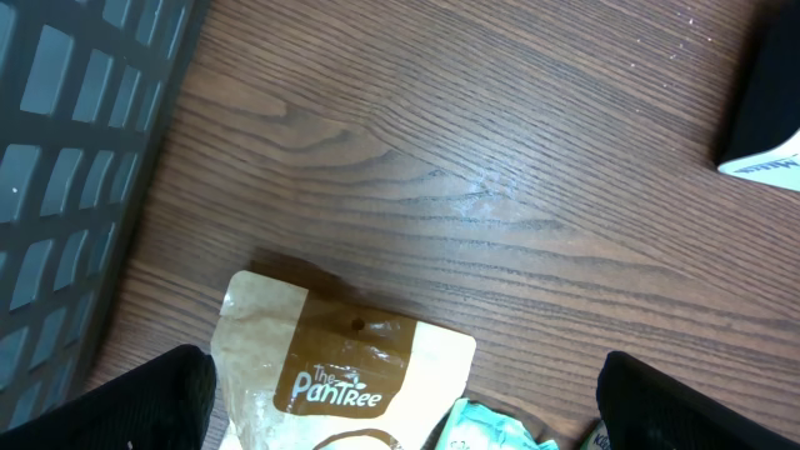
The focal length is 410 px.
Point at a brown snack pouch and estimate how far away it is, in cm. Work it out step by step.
Pixel: (343, 374)
Opposite edges: (211, 350), (441, 416)
Size in pixels = sqrt((441 - 211)^2 + (416 - 350)^2) = 239 px
True size: about 14.2 cm
Distance from the camera = focal length * true size / size in pixels = 410 * 14.2 / 239 = 24.4 cm
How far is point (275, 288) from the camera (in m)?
0.23
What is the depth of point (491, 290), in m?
0.26
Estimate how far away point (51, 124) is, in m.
0.13
